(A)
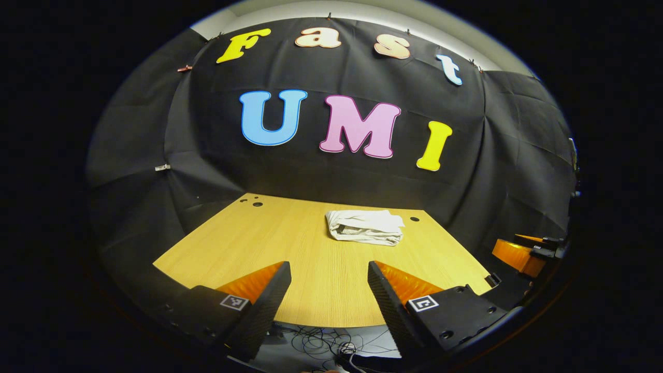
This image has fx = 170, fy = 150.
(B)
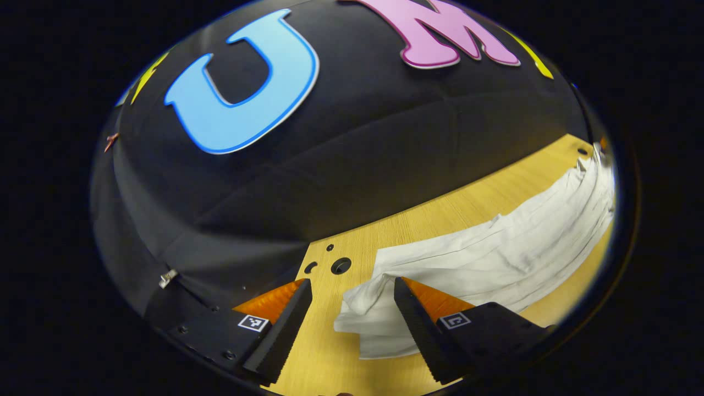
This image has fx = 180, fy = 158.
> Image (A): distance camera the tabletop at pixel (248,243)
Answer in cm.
50 centimetres
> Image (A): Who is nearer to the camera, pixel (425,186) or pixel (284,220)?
pixel (284,220)
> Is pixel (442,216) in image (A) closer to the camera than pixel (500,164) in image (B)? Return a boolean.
false
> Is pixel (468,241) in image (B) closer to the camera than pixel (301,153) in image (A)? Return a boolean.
true
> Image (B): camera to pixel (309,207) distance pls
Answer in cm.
39 centimetres
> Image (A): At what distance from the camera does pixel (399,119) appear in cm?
69 centimetres
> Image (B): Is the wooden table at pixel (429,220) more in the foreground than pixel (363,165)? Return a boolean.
false
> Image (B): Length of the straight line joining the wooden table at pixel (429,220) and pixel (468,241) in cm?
12 centimetres
